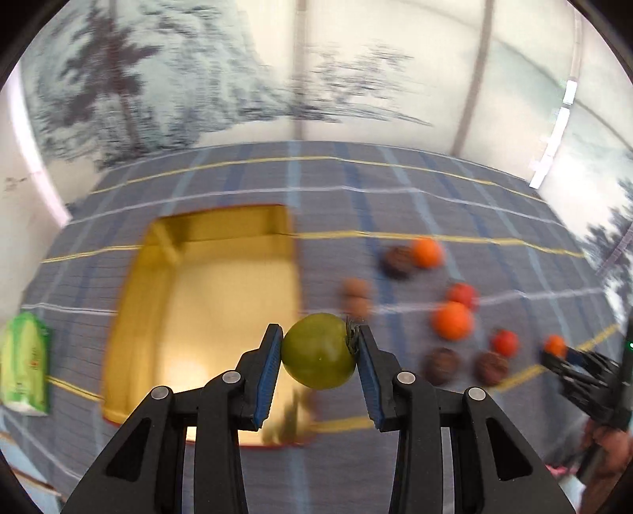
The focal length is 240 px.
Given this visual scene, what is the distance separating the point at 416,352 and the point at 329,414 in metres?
0.104

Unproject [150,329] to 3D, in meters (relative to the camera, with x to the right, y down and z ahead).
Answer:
(-0.180, 0.067, 0.211)

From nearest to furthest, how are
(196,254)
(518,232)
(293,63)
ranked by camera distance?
1. (196,254)
2. (518,232)
3. (293,63)

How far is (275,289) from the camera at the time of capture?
0.256 metres

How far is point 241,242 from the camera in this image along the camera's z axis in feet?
0.959

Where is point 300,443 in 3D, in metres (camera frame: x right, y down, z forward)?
(-0.013, 0.143, 0.160)

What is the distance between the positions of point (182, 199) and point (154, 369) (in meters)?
0.282

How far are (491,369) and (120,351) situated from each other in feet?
1.167

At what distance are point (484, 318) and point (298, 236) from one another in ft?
0.842

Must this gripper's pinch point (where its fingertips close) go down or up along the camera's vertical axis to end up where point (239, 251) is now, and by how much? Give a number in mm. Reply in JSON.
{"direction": "up", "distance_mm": 55}

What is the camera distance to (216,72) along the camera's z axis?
0.420 metres

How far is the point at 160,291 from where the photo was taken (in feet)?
0.792

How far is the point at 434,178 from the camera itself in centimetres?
43.7

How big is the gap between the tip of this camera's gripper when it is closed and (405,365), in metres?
0.127

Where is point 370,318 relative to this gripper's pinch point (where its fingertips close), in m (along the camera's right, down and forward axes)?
(0.054, 0.016, 0.108)

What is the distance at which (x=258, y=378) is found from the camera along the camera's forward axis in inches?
2.99

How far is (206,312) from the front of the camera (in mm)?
232

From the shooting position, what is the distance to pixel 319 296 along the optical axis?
0.252 meters

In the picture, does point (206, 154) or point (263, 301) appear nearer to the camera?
point (263, 301)

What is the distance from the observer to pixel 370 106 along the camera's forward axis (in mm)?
541

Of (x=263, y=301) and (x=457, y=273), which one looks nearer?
(x=263, y=301)

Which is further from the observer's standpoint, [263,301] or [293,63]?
[293,63]

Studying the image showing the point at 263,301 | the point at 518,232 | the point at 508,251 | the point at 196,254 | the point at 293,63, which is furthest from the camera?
the point at 293,63

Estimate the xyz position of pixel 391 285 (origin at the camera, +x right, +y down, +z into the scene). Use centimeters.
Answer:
(8.4, 2.0, 26.5)

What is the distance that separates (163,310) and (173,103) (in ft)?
1.884

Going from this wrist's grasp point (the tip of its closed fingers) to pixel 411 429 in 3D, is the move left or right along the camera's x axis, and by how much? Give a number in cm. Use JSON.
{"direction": "right", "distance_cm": 2.5}

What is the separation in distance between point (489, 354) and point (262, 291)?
24.9 centimetres
